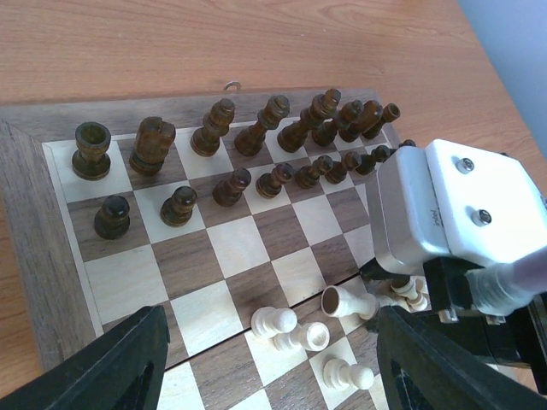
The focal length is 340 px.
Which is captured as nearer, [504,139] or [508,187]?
[508,187]

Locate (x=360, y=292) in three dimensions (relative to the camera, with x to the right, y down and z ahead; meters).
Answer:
(0.059, 0.056, 0.219)

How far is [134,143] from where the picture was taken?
0.165 meters

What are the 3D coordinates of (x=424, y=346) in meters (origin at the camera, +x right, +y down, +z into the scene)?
(0.031, 0.028, 0.067)

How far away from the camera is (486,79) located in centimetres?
50.9

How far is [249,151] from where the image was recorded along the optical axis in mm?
211

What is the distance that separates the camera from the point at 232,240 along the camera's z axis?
189 mm

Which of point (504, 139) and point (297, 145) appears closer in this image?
point (297, 145)

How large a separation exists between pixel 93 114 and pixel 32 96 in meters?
0.045

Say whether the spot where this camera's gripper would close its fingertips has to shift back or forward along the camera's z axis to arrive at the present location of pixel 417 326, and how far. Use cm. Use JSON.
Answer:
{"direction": "back", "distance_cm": 2.0}

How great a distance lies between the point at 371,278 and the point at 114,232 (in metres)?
0.156

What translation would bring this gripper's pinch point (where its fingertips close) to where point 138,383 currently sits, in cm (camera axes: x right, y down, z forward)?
(-3.3, 0.9, -1.5)

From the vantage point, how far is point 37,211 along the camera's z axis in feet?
0.489

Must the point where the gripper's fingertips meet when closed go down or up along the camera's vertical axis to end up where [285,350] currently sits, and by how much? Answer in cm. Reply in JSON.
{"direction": "down", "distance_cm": 4.3}

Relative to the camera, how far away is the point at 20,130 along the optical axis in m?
0.158

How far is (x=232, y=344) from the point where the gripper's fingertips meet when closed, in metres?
0.084

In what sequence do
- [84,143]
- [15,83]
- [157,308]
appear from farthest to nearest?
[15,83] → [84,143] → [157,308]

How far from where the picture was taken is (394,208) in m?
0.116

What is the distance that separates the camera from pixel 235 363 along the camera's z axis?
0.166 m

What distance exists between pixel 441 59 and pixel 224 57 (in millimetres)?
342

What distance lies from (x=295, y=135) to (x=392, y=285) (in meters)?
0.122

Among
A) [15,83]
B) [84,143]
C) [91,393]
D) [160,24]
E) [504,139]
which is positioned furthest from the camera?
[504,139]

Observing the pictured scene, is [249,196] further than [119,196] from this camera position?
Yes

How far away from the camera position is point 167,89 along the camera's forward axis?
23.3 cm

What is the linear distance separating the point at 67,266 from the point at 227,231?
0.261 ft

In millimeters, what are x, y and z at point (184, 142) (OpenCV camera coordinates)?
(-51, -38, 197)

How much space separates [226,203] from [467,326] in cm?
13.2
